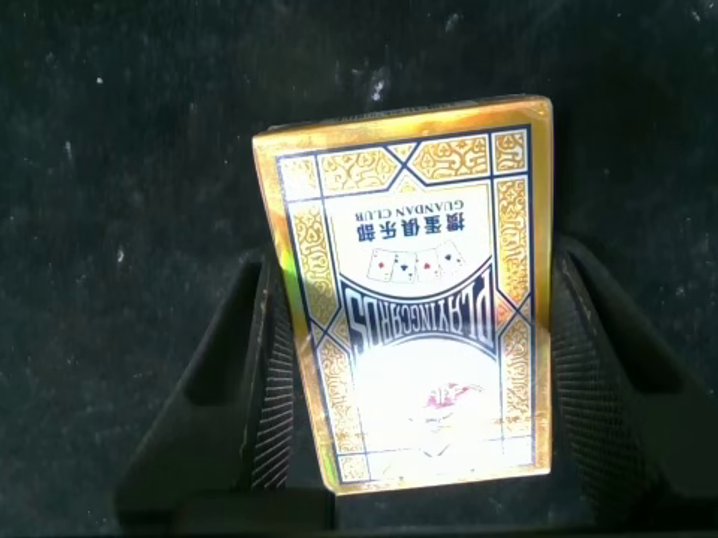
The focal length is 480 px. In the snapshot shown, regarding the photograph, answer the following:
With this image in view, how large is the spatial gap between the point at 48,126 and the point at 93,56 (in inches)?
0.83

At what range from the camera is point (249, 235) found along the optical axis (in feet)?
0.413

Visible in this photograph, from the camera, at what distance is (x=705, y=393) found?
0.080 metres

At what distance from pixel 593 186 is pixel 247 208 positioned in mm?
87

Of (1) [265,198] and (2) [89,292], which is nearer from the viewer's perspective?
(1) [265,198]

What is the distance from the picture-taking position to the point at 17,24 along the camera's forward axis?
11.1cm

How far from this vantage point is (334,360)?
0.397ft

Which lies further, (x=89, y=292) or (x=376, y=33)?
(x=89, y=292)

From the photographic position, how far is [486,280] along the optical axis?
11.2 centimetres

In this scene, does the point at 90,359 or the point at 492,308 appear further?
the point at 90,359

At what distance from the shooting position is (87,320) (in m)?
0.136

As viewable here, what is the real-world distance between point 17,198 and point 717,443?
15.9 cm

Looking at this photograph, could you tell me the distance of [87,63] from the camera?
11.3 cm

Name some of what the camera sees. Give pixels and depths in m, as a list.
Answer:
- flat beige box (413, 299): 0.114 m

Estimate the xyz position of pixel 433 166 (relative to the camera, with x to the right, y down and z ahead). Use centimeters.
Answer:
(1.6, -2.2, 10.4)

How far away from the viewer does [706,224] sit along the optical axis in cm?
12.0

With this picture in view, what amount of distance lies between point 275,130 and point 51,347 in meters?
0.093

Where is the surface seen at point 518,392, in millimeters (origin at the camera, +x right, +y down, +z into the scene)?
(41, 32, 123)
